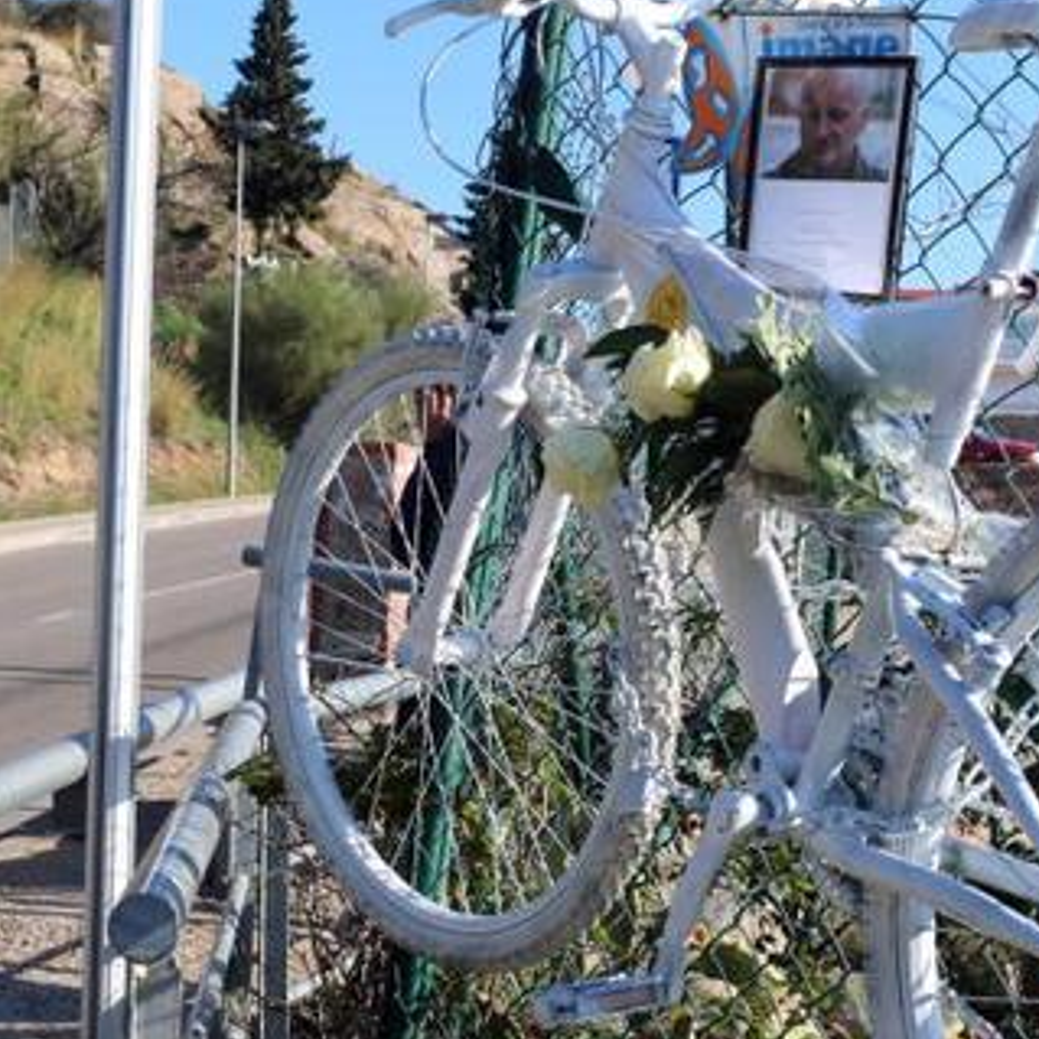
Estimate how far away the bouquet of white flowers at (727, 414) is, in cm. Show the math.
Edges: (564, 425), (910, 515)
Actual span ≈ 33.9 cm
Apparent span = √((910 − 564)² + (515 − 425)²) = 358 px
Focal length ≈ 2330 px
Distance from the camera = focal length × actual span ÷ apparent span = 2330 × 33.9 ÷ 358 = 220.6 cm
